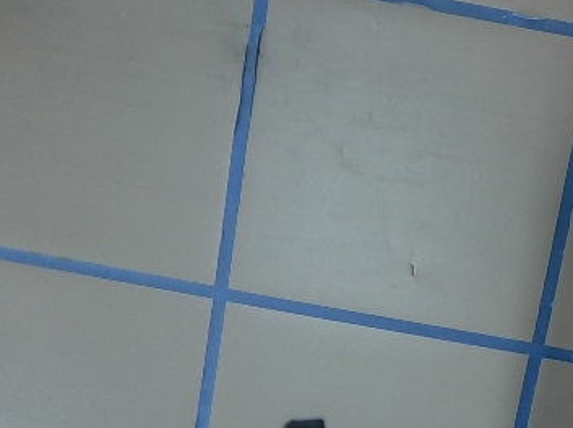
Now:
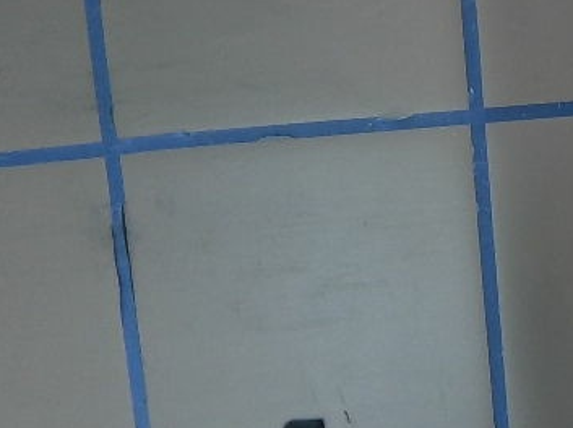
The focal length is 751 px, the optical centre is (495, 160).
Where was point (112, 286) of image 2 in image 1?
[234, 99]
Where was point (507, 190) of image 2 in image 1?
out of view
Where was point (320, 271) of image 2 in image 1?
[423, 136]
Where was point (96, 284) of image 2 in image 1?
[219, 94]
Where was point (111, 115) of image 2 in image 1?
out of view
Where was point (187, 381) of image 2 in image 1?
[278, 202]
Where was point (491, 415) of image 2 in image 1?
[537, 302]
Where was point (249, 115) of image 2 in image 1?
out of view
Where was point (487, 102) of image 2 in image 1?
out of view
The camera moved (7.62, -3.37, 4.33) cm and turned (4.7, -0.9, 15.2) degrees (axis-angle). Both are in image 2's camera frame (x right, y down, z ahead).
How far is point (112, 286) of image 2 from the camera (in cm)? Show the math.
Same point in image 1: (234, 99)
Lens distortion: small
Corrected for the turn = (234, 99) rotated by (-4.7, 0.9, -15.2) degrees = (248, 229)
Shift in x = 248 - 112 = 136 px
Pixels from centre = 248 - 495 = -247 px
Depth = (focal length * move right - pixels from centre * move ahead) / shift = (751 * 7.62 - (-247) * 4.33) / 136 = (5722.62 - (-1069.51)) / 136 = 6792.13 / 136 = 49.9 cm
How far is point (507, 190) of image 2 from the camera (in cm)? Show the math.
Same point in image 1: out of view, so can't triangulate
Depth by eye: about 49.7 cm
